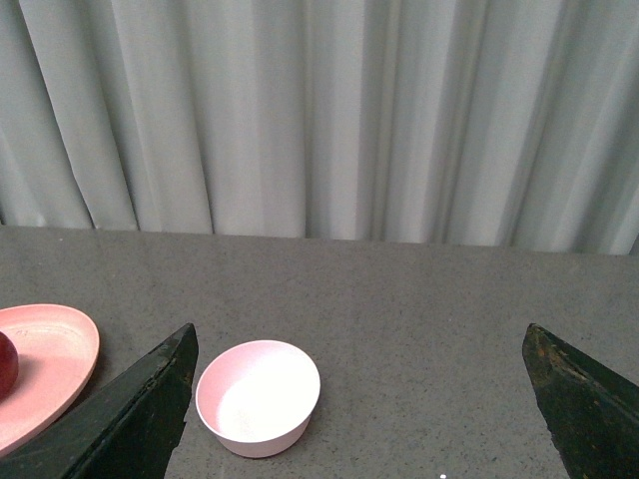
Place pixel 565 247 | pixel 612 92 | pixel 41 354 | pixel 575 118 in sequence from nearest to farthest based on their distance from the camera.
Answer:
pixel 41 354, pixel 612 92, pixel 575 118, pixel 565 247

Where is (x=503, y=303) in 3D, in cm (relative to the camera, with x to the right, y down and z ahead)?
(27.0, 8.7, 58.1)

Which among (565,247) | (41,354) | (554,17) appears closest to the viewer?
(41,354)

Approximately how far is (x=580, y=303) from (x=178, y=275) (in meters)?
0.61

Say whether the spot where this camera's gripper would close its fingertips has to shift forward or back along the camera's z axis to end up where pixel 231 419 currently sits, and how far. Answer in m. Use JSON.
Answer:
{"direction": "forward", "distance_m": 0.307}

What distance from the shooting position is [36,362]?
0.47 metres

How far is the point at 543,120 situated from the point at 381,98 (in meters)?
0.27

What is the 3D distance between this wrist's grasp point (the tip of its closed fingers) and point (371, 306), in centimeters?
48.0

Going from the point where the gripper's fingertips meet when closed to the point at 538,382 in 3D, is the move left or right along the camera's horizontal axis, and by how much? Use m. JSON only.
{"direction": "right", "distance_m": 0.044}

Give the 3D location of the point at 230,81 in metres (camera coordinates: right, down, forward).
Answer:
(-0.139, -0.253, 0.613)

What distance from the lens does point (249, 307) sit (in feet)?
1.86

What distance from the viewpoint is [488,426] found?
40.5cm

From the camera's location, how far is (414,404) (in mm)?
428

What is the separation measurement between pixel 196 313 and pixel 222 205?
0.25 meters

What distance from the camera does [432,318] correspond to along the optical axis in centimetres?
55.0

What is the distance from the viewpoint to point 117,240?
0.73 meters

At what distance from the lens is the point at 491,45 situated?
23.51 inches

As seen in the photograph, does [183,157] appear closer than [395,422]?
No

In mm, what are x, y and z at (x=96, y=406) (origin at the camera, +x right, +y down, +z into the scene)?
(-39, 29, 69)

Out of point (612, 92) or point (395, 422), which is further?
point (612, 92)

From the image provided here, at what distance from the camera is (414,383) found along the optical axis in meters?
0.45

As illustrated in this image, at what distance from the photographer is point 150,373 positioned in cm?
7.8

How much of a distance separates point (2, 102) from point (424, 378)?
2.457 feet

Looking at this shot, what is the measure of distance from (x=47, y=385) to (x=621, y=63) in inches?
33.53

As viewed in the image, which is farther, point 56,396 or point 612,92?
point 612,92

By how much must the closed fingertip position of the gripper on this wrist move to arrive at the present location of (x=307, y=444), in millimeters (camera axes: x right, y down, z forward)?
(-21, 176, 291)

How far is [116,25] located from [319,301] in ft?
1.61
